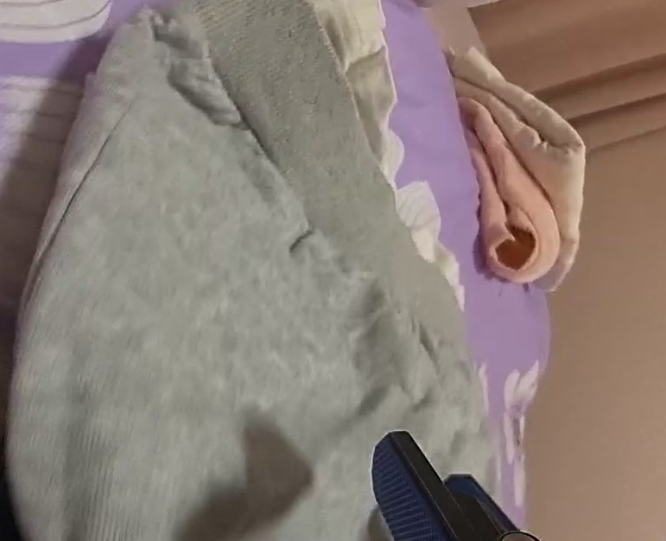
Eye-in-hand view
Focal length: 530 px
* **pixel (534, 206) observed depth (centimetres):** 54.8
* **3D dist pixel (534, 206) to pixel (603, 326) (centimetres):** 93.9
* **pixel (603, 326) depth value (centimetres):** 130.3
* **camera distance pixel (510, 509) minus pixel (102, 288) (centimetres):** 55.7
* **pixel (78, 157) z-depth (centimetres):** 10.0
